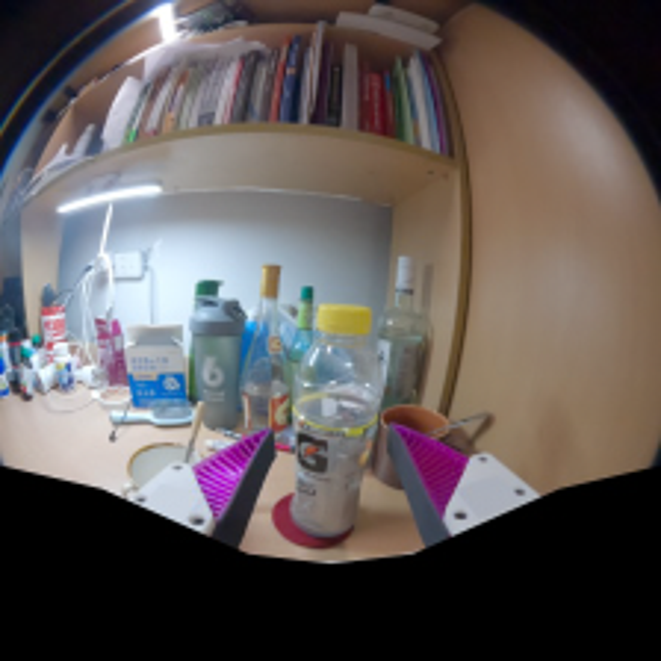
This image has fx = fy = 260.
Operator: Checking: how far is the round red coaster at (305, 532) from my camera right now? A rough figure will do. Spell it out.
Robot: Twenty-one centimetres
Operator: what's the real distance the spot at (146, 361) to the round red coaster at (305, 532)
A rough figure will do. Spell it out.
Robot: Forty centimetres
Operator: How far away does the spot at (452, 429) sit from the point where this was shot? A rough figure will do. Spell it out.
Robot: Thirty-five centimetres
Operator: Is the spot at (166, 311) located more distant from the camera compared to the spot at (146, 361)? (Y/N)
Robot: Y
Operator: Is the spot at (264, 157) more than 20 centimetres from where the picture was taken? (Y/N)
Robot: Y
Operator: Q: distance between the spot at (166, 311) and the spot at (399, 293)? A rough figure will do. Spell it out.
Robot: Sixty-two centimetres
